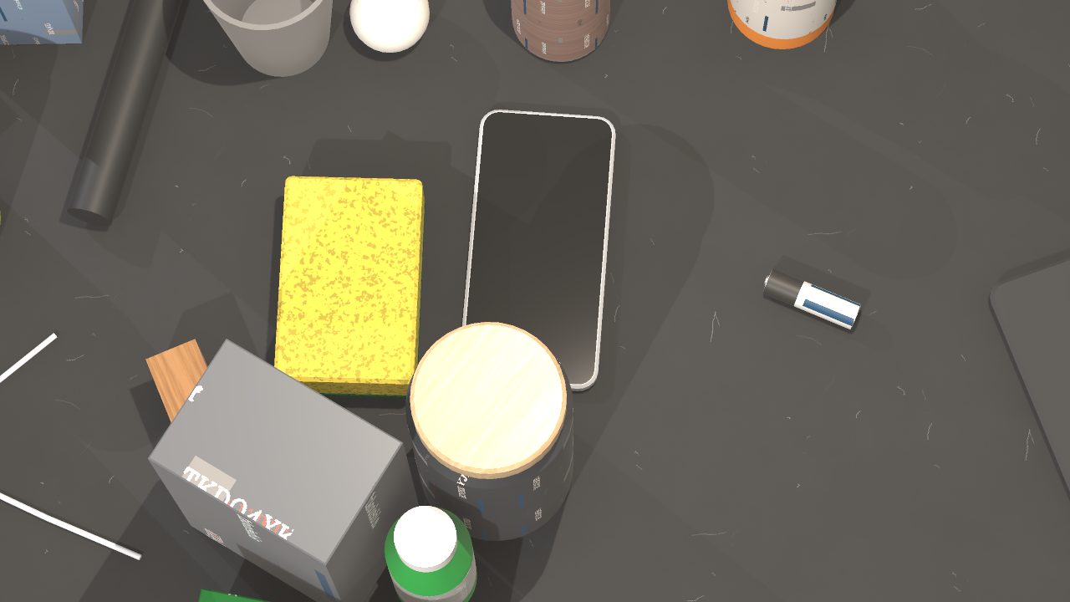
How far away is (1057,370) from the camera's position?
57.76 inches

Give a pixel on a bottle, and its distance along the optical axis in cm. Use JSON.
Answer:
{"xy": [430, 557], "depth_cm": 135.1}

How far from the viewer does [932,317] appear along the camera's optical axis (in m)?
1.488

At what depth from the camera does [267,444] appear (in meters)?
1.313

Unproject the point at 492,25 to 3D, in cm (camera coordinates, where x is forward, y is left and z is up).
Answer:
(153.7, 2.3, 15.0)

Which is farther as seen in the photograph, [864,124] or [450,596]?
[864,124]

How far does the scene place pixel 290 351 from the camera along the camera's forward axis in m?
1.453

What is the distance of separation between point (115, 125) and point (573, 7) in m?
0.252

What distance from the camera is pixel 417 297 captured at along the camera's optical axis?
1463mm

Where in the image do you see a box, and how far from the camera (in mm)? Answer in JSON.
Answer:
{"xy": [285, 477], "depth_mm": 1308}

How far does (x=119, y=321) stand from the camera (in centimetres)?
149.3

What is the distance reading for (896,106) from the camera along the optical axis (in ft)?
4.991

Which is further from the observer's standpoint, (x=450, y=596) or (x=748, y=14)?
(x=748, y=14)

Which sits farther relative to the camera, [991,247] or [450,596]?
[991,247]

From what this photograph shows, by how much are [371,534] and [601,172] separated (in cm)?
25.5

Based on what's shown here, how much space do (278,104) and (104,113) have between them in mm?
94

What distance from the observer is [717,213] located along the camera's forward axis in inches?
59.28

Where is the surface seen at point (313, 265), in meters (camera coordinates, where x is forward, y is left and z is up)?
(1.466, 0.115, 0.018)

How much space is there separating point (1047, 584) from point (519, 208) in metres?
0.337
